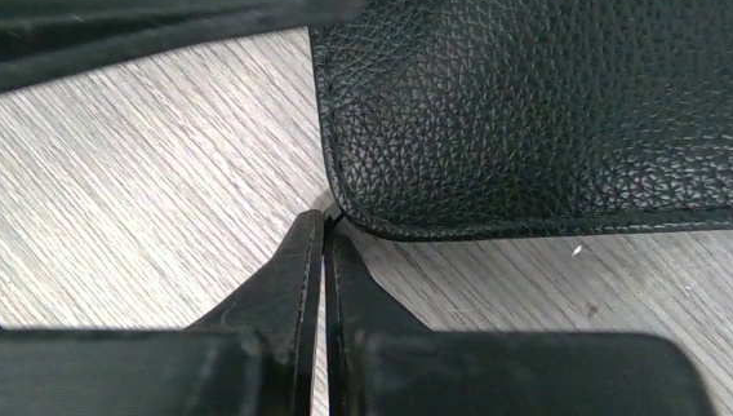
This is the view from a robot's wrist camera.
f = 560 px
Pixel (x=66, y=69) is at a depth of 6.1 cm.
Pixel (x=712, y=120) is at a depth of 11.2 cm.
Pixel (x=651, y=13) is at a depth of 10.9 cm.
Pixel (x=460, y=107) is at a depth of 11.8 cm.
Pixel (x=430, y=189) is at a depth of 12.1 cm.
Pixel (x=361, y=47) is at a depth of 11.9 cm.
